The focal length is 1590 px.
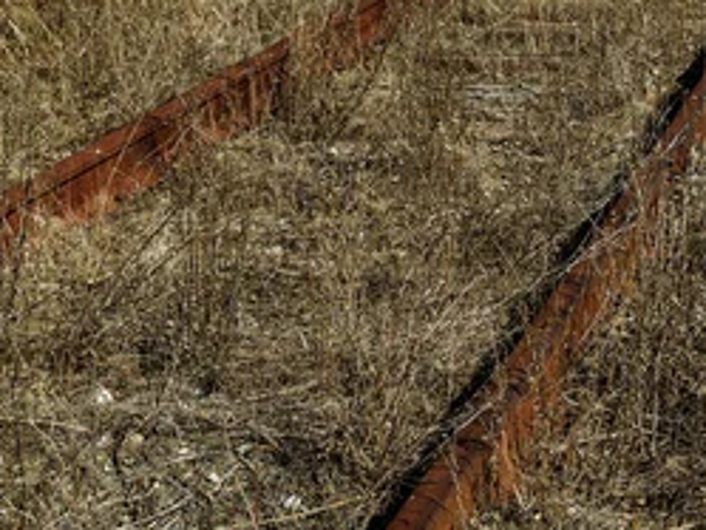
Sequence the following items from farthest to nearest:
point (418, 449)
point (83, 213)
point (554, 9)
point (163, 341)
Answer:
1. point (554, 9)
2. point (83, 213)
3. point (163, 341)
4. point (418, 449)

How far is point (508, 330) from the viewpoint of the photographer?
392 cm

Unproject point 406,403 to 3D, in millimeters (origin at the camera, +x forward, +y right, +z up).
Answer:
(3443, 117, -301)

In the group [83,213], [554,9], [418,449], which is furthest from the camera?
[554,9]

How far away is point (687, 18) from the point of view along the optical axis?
686cm

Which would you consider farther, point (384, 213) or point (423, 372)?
point (384, 213)

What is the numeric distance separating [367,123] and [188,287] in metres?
1.68

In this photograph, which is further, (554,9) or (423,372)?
(554,9)

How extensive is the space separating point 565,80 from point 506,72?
298 millimetres

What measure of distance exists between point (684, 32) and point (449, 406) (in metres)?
3.56

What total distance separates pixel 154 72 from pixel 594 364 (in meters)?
2.83

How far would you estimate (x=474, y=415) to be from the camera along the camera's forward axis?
10.8 ft

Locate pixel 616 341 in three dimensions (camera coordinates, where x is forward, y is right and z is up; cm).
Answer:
(386, 65, -19)

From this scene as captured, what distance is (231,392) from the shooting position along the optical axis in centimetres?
375

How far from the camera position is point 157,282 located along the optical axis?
4.29 metres

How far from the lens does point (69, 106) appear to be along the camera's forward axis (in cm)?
589

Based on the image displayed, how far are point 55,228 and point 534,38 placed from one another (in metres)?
2.87

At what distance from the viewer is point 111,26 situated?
6.30 meters

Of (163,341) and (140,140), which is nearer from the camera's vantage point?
(163,341)

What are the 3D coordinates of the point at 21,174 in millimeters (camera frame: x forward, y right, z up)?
(5117, -1055, 289)

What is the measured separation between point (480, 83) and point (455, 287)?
7.31 ft

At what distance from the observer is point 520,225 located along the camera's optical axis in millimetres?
4607

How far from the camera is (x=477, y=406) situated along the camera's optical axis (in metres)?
3.36
